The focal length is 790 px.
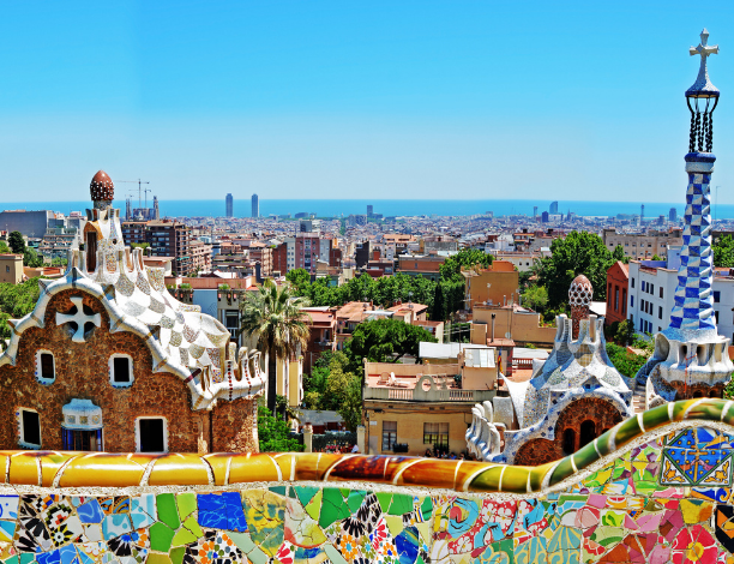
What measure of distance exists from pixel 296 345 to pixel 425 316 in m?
38.6

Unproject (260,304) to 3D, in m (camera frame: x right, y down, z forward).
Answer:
(-3.83, 0.80, 28.36)

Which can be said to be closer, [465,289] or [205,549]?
[205,549]

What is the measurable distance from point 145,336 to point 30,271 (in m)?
70.5

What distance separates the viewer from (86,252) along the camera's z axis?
1678cm

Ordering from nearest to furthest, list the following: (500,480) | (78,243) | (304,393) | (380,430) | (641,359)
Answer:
(500,480)
(78,243)
(380,430)
(641,359)
(304,393)

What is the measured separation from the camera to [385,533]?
5168 millimetres

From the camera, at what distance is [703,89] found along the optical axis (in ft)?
57.1

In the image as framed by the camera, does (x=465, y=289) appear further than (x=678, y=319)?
Yes

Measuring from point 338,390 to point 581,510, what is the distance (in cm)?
3253

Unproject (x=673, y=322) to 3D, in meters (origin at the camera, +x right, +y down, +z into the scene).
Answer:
(6.96, 0.91, 17.86)

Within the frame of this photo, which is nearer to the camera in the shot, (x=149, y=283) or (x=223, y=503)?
(x=223, y=503)

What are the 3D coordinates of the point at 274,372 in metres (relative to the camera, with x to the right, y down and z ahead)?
(-3.46, 3.37, 29.30)

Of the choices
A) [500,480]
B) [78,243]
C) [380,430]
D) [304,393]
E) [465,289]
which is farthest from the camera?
[465,289]

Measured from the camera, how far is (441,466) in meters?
5.22

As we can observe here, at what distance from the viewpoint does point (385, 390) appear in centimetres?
2500

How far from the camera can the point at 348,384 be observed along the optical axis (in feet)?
118

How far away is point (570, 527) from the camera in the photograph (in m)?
5.11

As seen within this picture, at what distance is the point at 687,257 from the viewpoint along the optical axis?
17766 mm

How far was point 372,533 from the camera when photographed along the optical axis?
519cm

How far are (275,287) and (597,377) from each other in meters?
15.6

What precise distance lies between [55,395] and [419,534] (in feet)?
40.9

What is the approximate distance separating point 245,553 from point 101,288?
448 inches
